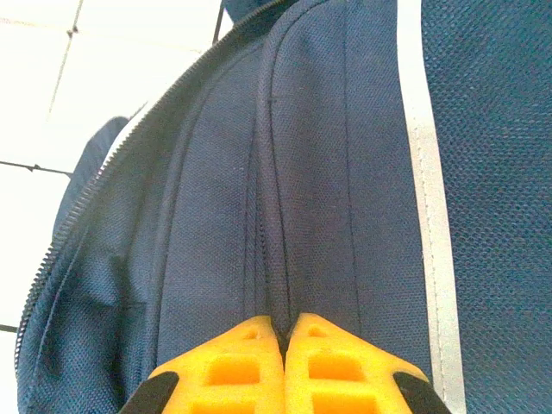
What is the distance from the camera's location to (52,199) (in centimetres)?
21.7

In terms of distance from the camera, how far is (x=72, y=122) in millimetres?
226

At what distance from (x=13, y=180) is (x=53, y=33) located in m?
0.11

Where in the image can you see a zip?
(78,207)

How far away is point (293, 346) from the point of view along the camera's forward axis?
0.235 ft

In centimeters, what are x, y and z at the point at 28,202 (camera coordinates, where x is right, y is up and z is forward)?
(-15.9, 0.5, 21.7)

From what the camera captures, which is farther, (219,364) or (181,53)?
(181,53)

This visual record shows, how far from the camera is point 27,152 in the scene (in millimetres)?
222

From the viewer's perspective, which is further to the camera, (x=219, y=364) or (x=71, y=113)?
(x=71, y=113)

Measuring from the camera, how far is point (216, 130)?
12.7 cm

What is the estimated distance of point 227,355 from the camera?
7.0 centimetres

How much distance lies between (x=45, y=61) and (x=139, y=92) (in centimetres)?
7.0

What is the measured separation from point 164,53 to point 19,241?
0.16m

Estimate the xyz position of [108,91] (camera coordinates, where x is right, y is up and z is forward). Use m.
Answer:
(-0.114, 0.081, 0.230)

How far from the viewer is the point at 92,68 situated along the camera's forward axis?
0.23 m

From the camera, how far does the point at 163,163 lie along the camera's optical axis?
131mm

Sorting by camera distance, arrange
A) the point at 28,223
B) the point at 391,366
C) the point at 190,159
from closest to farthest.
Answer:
the point at 391,366
the point at 190,159
the point at 28,223

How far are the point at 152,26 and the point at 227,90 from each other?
0.501 ft
